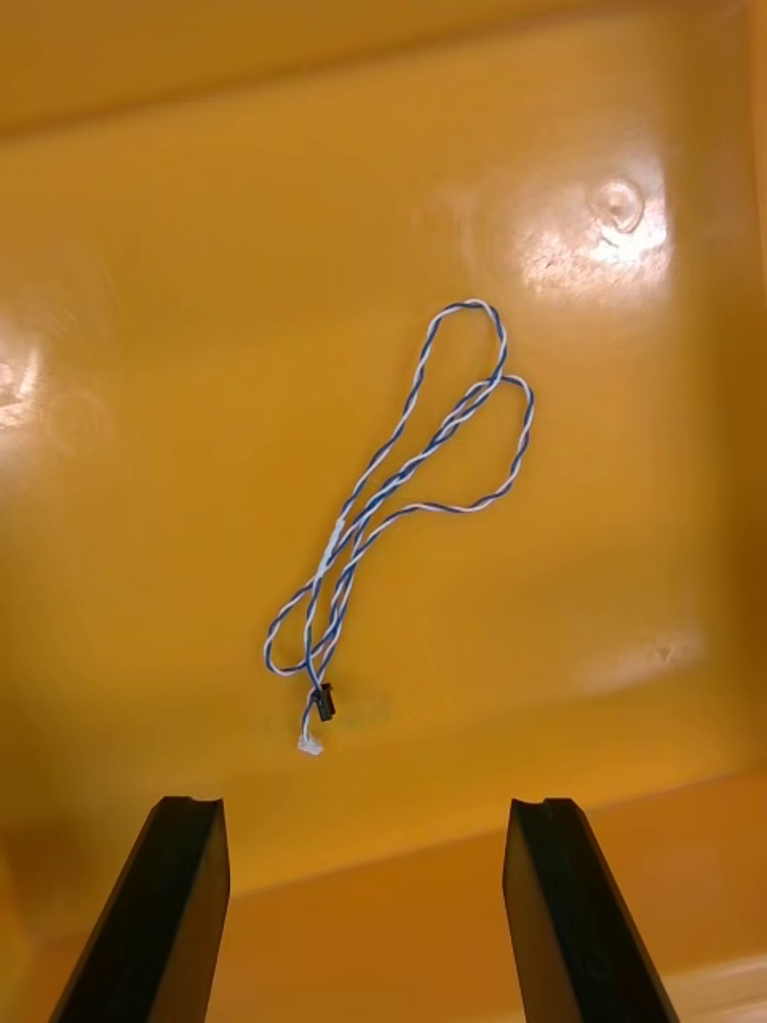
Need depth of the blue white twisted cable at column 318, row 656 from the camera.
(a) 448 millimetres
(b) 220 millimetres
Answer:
b
